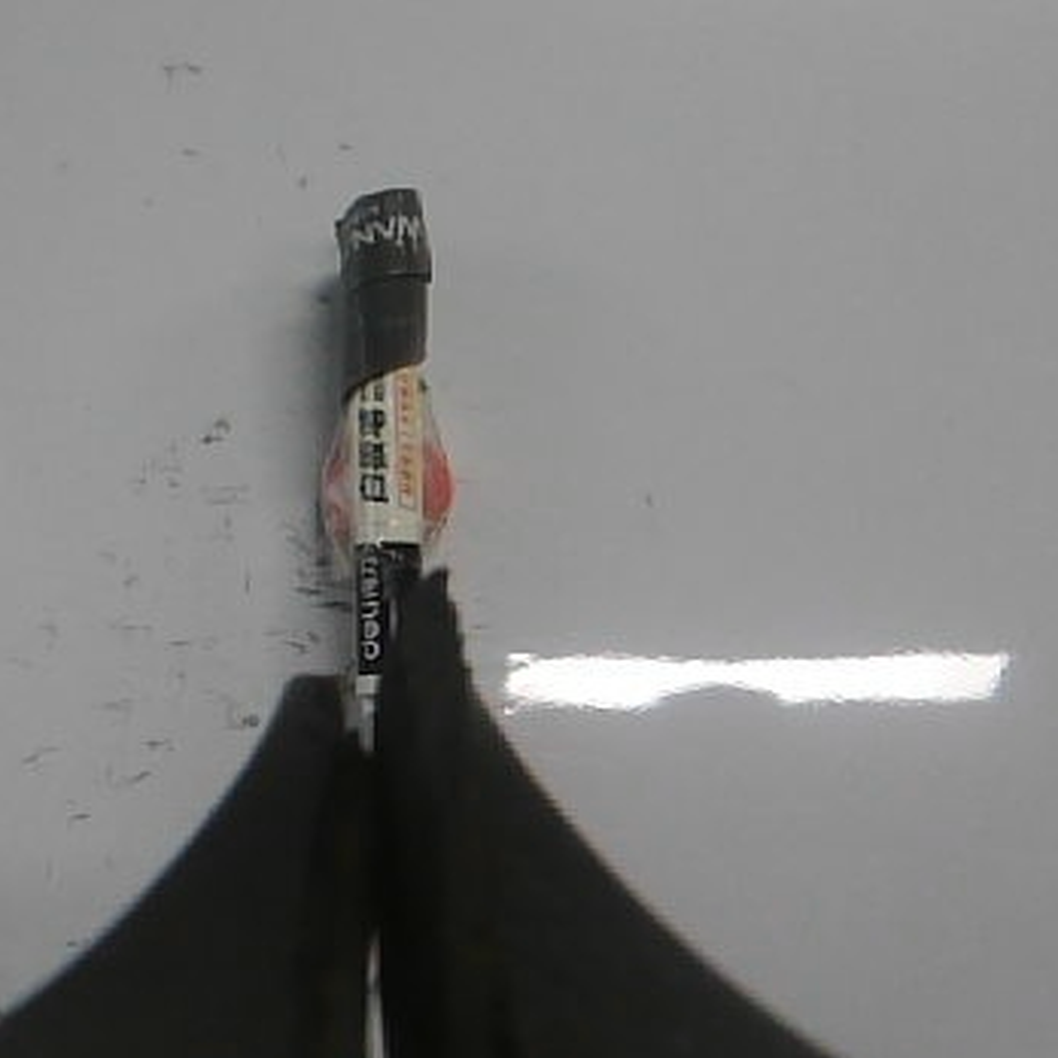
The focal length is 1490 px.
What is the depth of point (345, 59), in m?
0.37
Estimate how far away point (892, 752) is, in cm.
33.3
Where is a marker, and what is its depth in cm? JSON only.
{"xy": [387, 475], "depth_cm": 32.1}
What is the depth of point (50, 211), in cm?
36.3
